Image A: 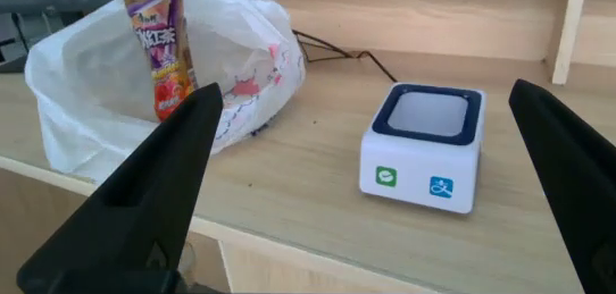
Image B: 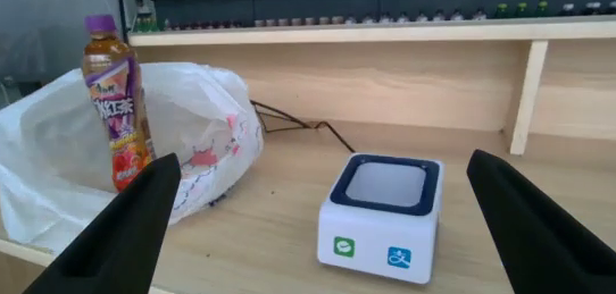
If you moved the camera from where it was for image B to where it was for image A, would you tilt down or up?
Down
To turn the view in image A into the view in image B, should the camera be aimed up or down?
Up
